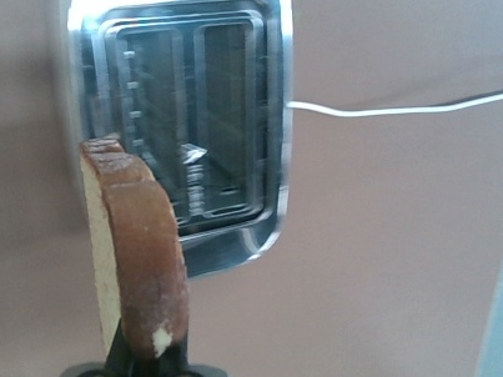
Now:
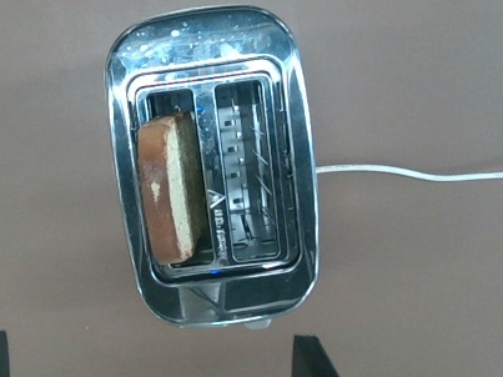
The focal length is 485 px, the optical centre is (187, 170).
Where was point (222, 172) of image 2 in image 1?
[202, 126]
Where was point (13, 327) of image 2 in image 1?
out of view
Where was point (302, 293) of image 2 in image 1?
[266, 242]
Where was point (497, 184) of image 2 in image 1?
[387, 118]
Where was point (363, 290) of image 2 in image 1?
hidden
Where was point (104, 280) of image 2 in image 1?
[15, 231]
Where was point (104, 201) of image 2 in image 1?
[12, 144]
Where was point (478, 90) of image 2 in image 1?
[383, 32]
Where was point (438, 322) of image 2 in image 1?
[330, 241]
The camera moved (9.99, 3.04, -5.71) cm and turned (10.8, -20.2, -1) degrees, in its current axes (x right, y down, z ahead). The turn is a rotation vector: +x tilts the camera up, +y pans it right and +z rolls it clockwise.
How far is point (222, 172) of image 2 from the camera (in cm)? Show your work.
Same point in image 1: (202, 126)
Lens distortion: small
Corrected for the turn = (202, 126) rotated by (-10.8, 20.2, 1) degrees = (383, 221)
Parallax in x = 383 − 222 = 161 px
Pixels from centre = 383 − 187 = 196 px
Depth = (focal length × move right − pixels from centre × move ahead) ÷ parallax = (485 × 9.99 − 196 × (-5.71)) ÷ 161 = (4845.15 − (-1119.16)) ÷ 161 = 5964.31 ÷ 161 = 37.0 cm
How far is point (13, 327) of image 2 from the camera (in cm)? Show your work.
Same point in image 1: out of view, so can't triangulate
Depth ≈ 59.1 cm
